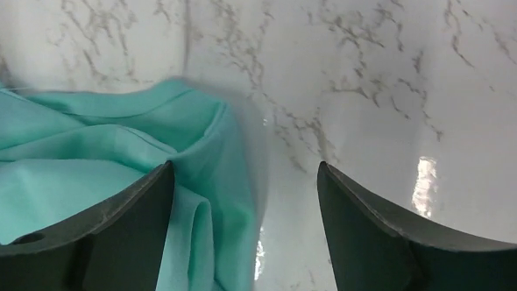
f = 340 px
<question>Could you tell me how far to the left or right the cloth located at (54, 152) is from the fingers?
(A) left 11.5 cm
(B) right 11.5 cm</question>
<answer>(A)</answer>
